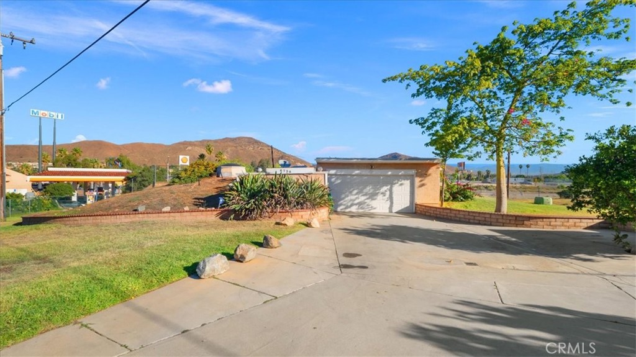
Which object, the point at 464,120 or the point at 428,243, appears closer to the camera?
the point at 428,243

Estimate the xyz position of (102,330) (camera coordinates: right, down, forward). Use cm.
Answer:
(-265, 187, 464)

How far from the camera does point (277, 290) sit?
596 cm

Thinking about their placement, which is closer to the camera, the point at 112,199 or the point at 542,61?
the point at 542,61

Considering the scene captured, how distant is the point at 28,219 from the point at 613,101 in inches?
924

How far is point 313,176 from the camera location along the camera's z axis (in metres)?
17.1

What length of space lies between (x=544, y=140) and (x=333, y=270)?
35.1ft

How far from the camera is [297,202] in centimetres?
1344

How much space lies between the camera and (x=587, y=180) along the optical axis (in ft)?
26.9

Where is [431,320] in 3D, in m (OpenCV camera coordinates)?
(1.44, 1.79, 4.79)

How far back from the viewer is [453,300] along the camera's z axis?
5.49 meters

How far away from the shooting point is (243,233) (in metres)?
10.2

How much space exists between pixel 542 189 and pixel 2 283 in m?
58.6

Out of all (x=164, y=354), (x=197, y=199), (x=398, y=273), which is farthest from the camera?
(x=197, y=199)

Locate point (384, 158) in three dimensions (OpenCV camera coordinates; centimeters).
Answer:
(351, -104, 1991)

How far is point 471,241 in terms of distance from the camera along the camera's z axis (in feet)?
33.9

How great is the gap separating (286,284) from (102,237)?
6426mm

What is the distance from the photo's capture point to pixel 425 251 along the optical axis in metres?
8.92

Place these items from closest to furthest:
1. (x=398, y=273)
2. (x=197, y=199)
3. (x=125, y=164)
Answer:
1. (x=398, y=273)
2. (x=197, y=199)
3. (x=125, y=164)

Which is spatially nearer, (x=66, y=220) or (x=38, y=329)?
(x=38, y=329)

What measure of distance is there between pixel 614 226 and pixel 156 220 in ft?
42.4

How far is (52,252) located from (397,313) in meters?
7.80

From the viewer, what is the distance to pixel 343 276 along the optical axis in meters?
6.75
